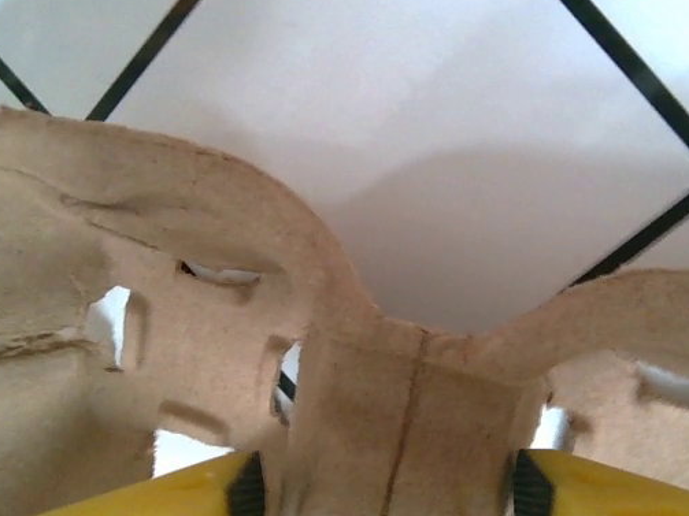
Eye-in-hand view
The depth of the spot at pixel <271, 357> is 0.114 metres.
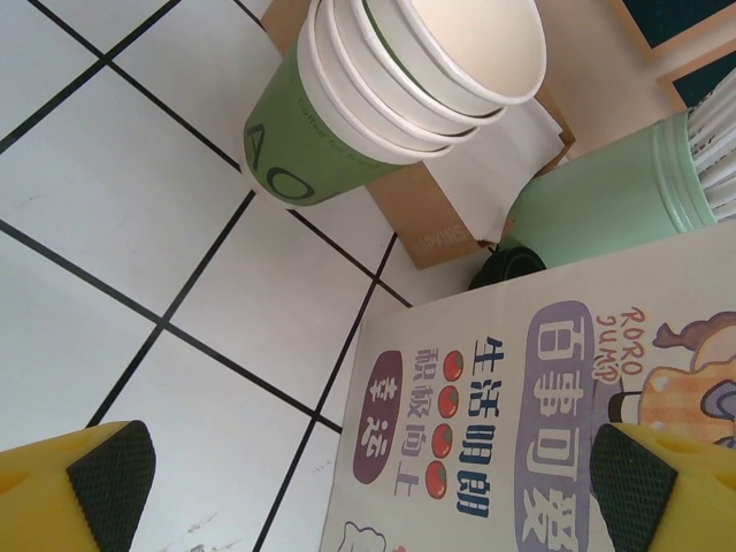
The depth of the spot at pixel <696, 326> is 0.135 metres.
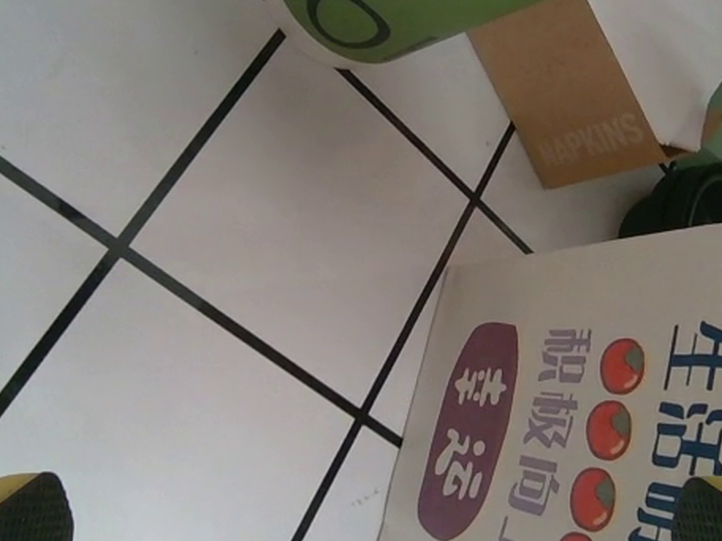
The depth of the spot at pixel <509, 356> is 0.200 metres.
